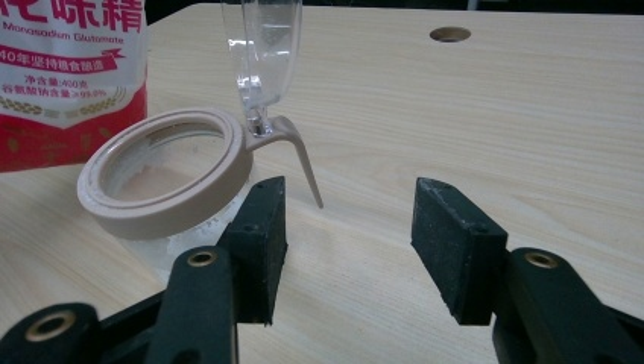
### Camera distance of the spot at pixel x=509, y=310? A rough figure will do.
69 millimeters.

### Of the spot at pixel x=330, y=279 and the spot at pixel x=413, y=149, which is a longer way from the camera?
The spot at pixel x=413, y=149.

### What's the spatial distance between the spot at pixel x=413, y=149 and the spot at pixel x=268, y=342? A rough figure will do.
181 millimeters.

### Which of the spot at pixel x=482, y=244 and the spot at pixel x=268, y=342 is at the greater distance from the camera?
The spot at pixel x=268, y=342.

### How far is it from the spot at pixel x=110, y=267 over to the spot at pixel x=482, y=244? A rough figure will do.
246 millimeters.

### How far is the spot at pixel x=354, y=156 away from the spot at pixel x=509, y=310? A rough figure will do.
213 millimeters.

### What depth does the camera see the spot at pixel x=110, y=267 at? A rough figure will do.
229 millimeters.

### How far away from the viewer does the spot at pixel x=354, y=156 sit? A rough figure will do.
276 millimeters.

